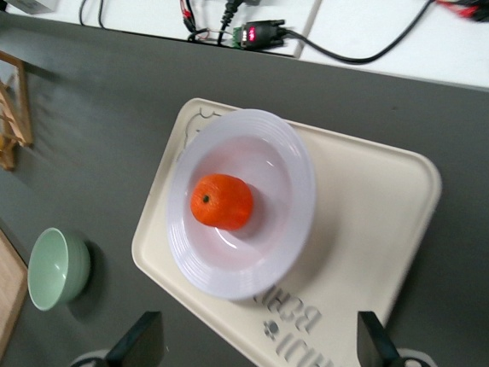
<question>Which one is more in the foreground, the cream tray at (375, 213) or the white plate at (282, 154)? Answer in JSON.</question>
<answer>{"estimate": "cream tray"}</answer>
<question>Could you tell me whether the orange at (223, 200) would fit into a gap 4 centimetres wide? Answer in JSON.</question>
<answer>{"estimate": false}</answer>
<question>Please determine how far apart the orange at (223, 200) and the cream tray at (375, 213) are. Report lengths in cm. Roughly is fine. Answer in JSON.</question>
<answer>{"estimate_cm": 16}</answer>
